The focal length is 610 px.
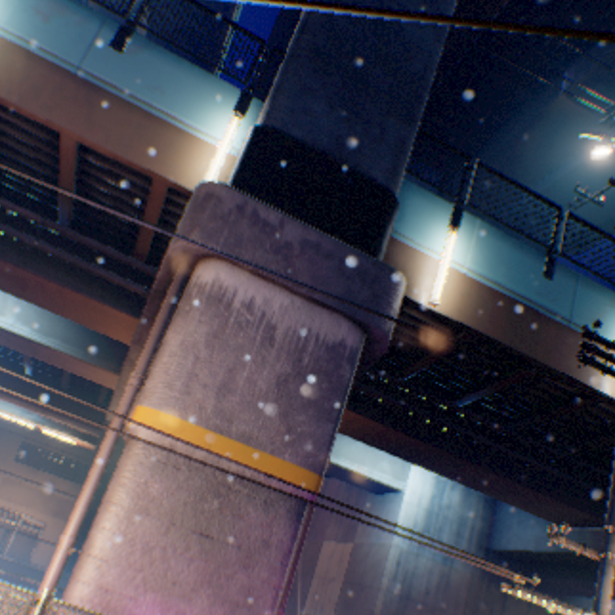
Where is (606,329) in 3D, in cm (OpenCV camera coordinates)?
(675, 60, 1422)

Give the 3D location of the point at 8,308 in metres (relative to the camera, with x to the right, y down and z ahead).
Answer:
(-8.99, 0.11, 18.10)

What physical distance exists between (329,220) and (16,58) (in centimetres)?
621

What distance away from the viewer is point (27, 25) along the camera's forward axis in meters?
11.5

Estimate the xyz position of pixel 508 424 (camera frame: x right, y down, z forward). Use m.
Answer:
(5.33, 3.21, 16.21)

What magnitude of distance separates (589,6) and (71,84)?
67.1ft

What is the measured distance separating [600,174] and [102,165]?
23.0m

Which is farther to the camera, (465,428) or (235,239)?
(465,428)

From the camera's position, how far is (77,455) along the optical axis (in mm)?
47040

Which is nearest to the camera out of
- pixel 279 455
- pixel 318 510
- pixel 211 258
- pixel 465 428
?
pixel 279 455

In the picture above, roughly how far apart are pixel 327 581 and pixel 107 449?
658 inches

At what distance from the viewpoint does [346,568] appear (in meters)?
22.0

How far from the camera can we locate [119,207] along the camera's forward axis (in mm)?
13100

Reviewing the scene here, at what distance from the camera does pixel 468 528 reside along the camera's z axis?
21.1 m

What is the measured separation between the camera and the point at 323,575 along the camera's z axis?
23.5 meters

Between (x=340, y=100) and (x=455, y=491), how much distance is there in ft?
47.7

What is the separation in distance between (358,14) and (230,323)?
7498 mm

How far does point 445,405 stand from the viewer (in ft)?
51.5

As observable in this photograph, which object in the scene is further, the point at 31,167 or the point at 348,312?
the point at 31,167

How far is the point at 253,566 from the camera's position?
896cm

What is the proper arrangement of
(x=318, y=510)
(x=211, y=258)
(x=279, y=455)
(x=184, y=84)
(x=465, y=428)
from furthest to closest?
(x=318, y=510)
(x=465, y=428)
(x=184, y=84)
(x=211, y=258)
(x=279, y=455)

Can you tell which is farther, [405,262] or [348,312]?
[405,262]

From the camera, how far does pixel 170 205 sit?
1274 centimetres
